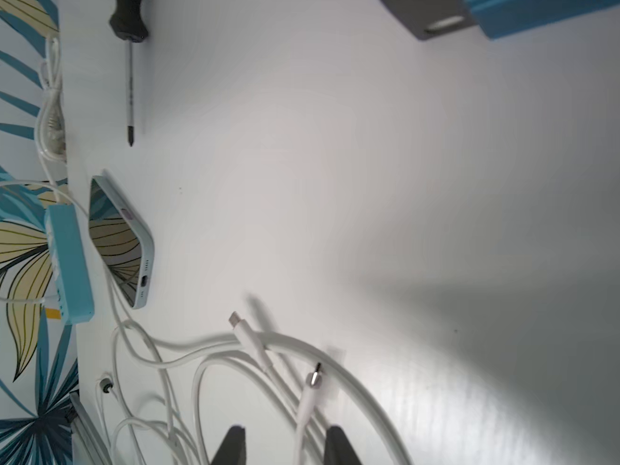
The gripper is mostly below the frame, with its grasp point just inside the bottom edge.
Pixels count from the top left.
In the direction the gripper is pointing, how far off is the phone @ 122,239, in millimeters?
216 mm.

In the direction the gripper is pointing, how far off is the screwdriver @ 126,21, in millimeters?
228 mm.

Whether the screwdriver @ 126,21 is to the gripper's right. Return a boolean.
False

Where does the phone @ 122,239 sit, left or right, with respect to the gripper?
Left.

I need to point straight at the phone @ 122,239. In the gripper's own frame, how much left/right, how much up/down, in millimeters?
155 mm left and 29 mm down.

